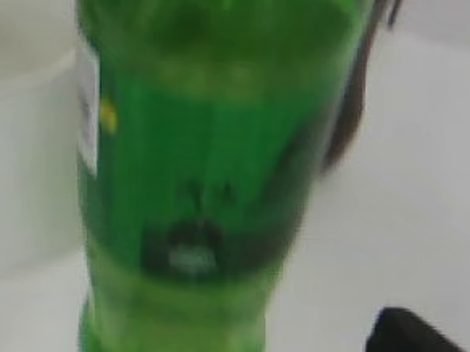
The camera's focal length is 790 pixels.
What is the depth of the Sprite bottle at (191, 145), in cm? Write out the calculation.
Physical size ≈ 5.0 cm
Opposite edges: (81, 145), (325, 145)
Size in the image = 325 - 81 = 244 px
Depth = focal length × physical size / size in the image = 790 × 5.0 / 244 = 16.2 cm
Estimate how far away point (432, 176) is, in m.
0.328
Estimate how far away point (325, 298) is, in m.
0.284
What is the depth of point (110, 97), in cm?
14.6
